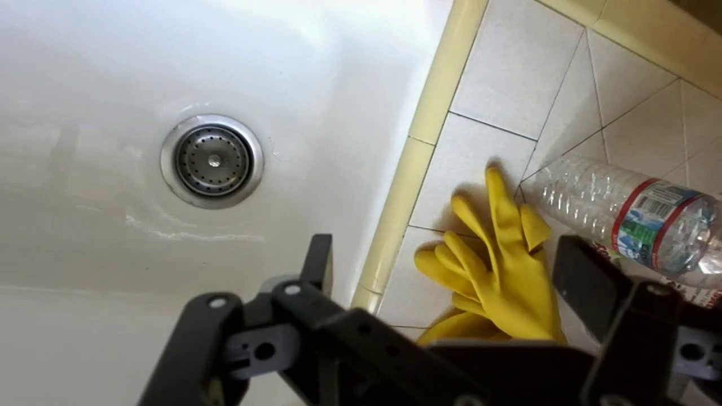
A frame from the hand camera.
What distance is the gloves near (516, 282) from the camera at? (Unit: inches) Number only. 15.0
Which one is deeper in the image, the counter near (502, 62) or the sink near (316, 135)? sink
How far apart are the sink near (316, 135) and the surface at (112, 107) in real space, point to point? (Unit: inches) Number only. 8.3
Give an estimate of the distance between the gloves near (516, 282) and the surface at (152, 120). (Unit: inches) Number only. 15.9
